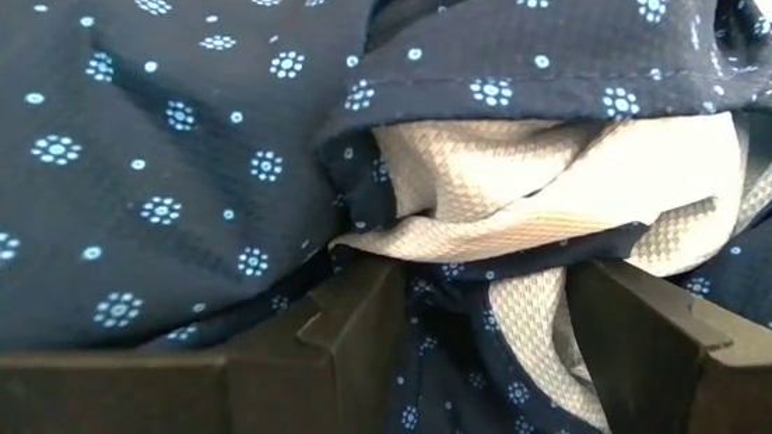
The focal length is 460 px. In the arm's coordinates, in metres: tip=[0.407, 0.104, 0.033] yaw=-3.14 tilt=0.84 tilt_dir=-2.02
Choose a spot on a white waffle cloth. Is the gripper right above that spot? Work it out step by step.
White waffle cloth: pixel (560, 196)
Where the gripper would land: (486, 261)
Error right in the image ≈ -0.007 m (measured parallel to the ground, though from here the point appears right of the landing spot)
Error up in the image ≈ 0.004 m
Image right, in the arm's axes = (cos(yaw), sin(yaw)) = (cos(-3.14), sin(-3.14)) = (-1.000, -0.002)
Image up, in the arm's axes = (-sin(yaw), cos(yaw)) = (0.002, -1.000)
Move = error right × image right + error up × image up = -0.007 × (-1.000, -0.002) + 0.004 × (0.002, -1.000) = (0.007, -0.004) m
Target = tip + move = (0.407, 0.104) + (0.007, -0.004) = (0.414, 0.100) m
Length of the move = √(0.007² + (-0.004)²) = 0.008 m
Lined up (within 0.02 m)? 0.008 < 0.02, so yes
